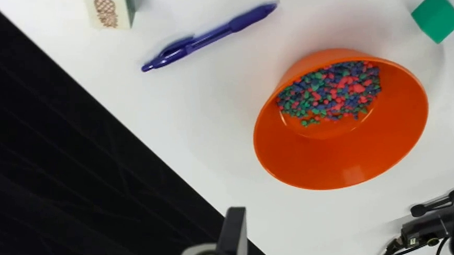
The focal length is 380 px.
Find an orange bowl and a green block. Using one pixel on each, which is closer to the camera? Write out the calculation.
Orange bowl: at (325, 156), depth ≈ 46.1 cm
Green block: at (435, 14), depth ≈ 34.1 cm
Comparison: 34.1 < 46.1
Closer: green block
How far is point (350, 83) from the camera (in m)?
0.402
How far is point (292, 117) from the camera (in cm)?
43.6
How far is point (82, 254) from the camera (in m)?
1.835
